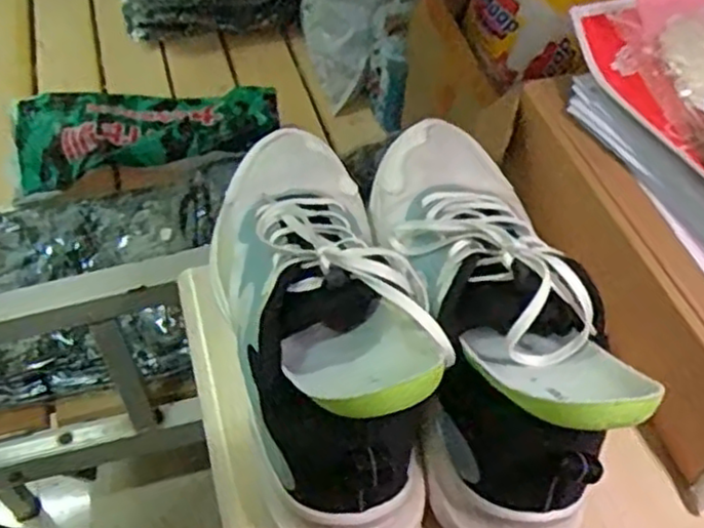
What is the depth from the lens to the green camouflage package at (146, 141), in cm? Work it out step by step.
Opposite edges: (15, 149), (276, 103)
Physical size across the view ≈ 36.6 cm
Size in the image = sqrt((276 - 15)^2 + (149 - 103)^2) = 265 px
Focal length ≈ 730 px
Depth = focal length * physical size / size in the image = 730 * 36.6 / 265 = 100.8 cm
